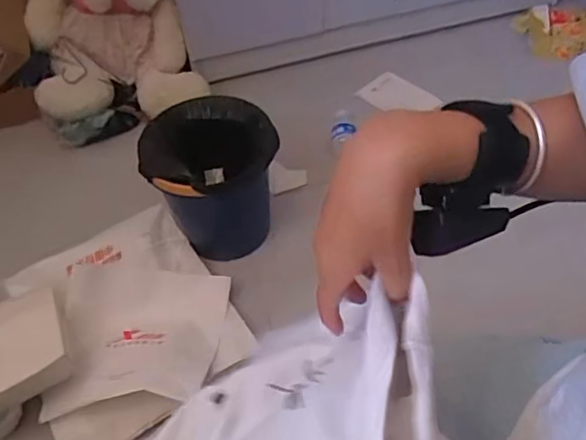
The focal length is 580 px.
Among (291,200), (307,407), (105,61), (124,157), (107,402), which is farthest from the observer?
(105,61)

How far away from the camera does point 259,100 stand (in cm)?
192.0

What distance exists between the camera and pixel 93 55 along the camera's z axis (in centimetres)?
181.9

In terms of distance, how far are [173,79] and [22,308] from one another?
0.818 metres

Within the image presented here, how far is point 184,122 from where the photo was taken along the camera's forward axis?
1254 millimetres

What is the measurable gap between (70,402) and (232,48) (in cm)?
116.3

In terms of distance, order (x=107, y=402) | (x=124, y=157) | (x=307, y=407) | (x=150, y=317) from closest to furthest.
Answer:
(x=307, y=407)
(x=107, y=402)
(x=150, y=317)
(x=124, y=157)

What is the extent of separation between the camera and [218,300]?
124.0 centimetres

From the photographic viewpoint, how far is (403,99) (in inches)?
71.79

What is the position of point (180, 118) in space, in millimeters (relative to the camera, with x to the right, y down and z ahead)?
(-244, -221, 1254)

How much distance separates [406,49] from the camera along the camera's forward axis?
1944 mm

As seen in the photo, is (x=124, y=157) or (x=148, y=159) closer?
(x=148, y=159)

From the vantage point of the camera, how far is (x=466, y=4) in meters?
1.843

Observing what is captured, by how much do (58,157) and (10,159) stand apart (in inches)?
5.12

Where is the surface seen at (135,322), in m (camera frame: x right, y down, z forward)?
(-0.320, 0.209, 1.174)

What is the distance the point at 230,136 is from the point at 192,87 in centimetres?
52.9

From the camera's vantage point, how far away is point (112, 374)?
3.432 ft

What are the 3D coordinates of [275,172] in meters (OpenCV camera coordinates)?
(-0.044, -0.123, 1.490)

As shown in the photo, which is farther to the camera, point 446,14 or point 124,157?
point 446,14

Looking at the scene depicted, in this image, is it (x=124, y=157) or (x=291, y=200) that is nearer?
(x=291, y=200)

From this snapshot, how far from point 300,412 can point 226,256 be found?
39.96 inches

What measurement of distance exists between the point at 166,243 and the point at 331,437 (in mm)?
960

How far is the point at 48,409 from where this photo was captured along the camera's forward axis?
1.038 metres
